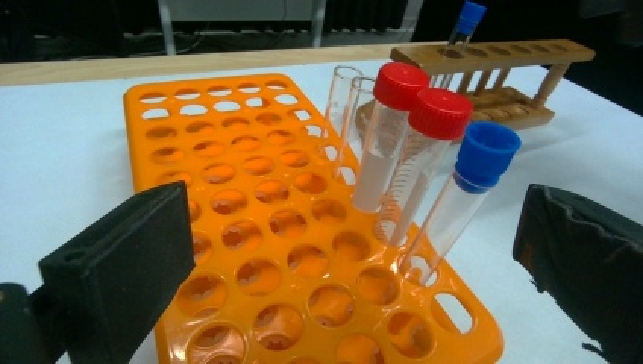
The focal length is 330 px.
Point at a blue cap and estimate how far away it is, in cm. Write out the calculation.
Position in the image: (490, 146)
Opposite edges: (463, 188), (500, 124)
Size in the image = √((500 - 463)² + (188 - 124)²) = 74 px
Actual size ≈ 2.3 cm
Distance = focal length · actual size / size in the image = 330 · 2.3 / 74 = 10.3 cm
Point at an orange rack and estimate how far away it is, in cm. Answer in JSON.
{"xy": [293, 294], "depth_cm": 13.2}
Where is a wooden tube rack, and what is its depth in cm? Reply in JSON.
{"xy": [502, 105], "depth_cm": 37.4}
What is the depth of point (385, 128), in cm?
13.7
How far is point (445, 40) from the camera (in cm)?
137.0
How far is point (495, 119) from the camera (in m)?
0.35
